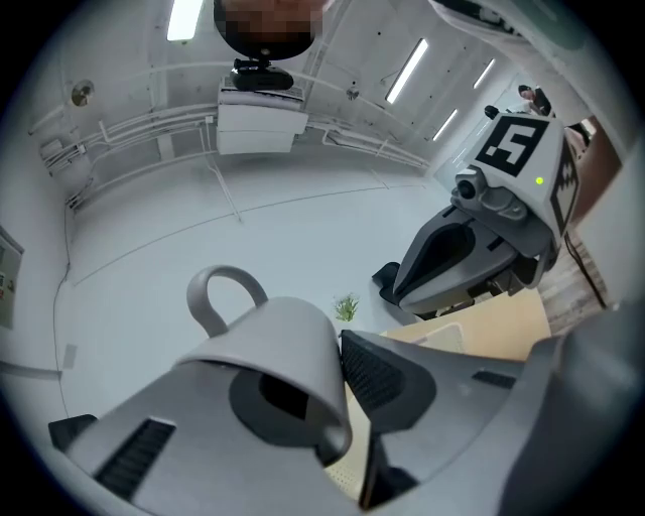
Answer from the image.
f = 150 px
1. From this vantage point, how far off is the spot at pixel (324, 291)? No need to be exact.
~1.1 metres.
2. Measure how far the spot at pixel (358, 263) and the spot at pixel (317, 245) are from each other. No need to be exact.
~0.4 metres.
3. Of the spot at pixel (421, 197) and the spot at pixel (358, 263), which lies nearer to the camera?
The spot at pixel (358, 263).
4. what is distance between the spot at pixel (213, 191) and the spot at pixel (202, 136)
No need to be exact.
~0.7 metres.
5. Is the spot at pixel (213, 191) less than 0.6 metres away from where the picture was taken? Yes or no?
No.
